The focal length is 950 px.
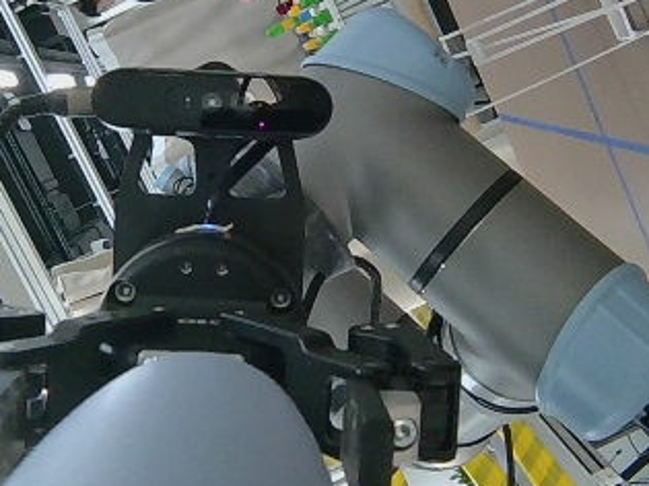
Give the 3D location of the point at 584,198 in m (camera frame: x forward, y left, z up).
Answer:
(1.133, -0.305, 0.053)

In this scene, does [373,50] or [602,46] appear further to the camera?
[602,46]

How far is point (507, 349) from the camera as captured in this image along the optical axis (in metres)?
0.49

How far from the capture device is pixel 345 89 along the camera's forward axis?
19.28 inches

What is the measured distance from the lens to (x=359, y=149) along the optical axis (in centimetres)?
47.9

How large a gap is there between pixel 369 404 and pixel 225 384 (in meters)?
0.05

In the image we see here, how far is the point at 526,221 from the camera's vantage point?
1.588 ft

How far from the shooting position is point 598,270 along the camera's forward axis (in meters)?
0.48

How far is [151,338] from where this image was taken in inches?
11.41

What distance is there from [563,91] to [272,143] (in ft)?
2.42

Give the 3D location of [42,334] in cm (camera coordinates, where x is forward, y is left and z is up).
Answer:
(29.5, 8.8, -2.9)

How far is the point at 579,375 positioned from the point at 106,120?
0.891 ft

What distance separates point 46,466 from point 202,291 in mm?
169

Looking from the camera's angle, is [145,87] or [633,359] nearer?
[145,87]

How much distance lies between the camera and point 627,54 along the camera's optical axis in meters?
0.83

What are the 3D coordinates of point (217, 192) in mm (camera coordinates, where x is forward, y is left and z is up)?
(355, 40, 19)

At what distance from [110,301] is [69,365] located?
0.181 feet

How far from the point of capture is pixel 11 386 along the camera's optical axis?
235 millimetres

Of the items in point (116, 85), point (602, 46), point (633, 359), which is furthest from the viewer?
point (602, 46)

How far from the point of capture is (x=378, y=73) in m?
0.49

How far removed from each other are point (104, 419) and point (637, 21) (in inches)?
27.68

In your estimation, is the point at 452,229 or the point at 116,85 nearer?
the point at 116,85

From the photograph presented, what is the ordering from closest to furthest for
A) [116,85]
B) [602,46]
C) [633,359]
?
[116,85], [633,359], [602,46]
